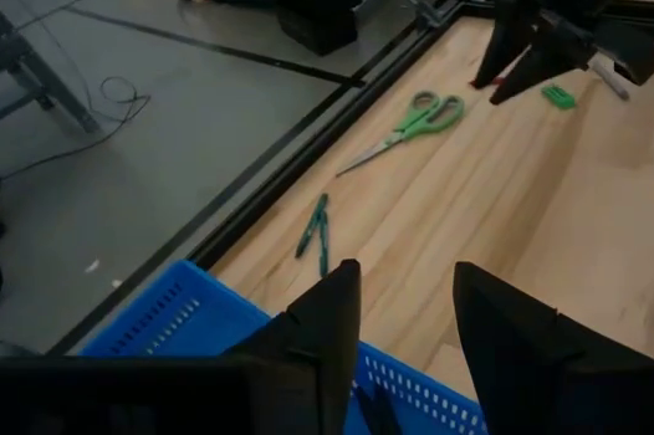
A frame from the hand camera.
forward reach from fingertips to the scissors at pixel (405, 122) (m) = 0.435
